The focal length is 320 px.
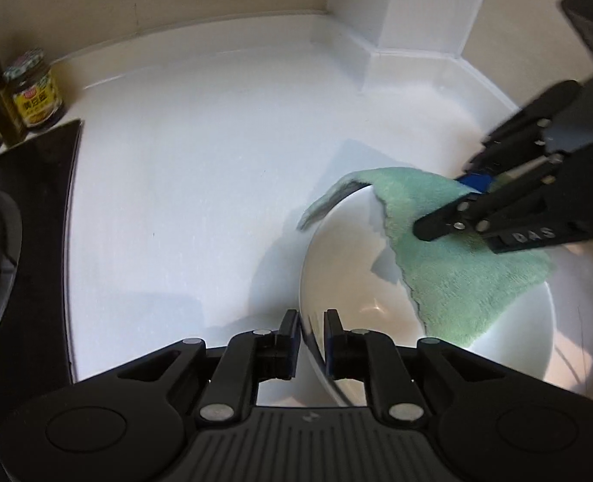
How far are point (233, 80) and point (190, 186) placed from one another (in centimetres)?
16.7

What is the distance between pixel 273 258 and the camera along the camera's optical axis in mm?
212

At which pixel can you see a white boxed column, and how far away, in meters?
[399,5], 0.287 meters

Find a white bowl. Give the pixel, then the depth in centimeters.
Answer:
[356, 264], 18.7 centimeters

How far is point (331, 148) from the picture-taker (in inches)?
10.87

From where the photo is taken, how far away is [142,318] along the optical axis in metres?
0.181

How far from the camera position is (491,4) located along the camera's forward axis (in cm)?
26.8

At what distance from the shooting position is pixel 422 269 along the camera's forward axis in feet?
0.581

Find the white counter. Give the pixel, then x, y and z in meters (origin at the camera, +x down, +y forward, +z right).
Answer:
(184,177), at (-0.051, 0.246, -0.091)

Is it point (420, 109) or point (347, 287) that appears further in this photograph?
point (420, 109)

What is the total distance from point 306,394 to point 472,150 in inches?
11.44

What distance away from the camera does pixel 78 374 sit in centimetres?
15.5

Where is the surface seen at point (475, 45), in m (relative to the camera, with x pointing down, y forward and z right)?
(-0.266, 0.325, 0.235)

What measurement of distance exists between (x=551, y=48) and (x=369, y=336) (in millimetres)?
375

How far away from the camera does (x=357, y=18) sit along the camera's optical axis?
1.096 ft

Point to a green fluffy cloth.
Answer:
(464,289)

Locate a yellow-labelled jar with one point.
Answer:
(35, 91)

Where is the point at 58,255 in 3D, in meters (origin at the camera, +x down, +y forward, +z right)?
(0.009, 0.194, -0.180)

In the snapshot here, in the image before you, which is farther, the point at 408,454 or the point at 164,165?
the point at 164,165

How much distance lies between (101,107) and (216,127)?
160 millimetres

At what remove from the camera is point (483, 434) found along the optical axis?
4.7 centimetres

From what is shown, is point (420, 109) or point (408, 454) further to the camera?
point (420, 109)
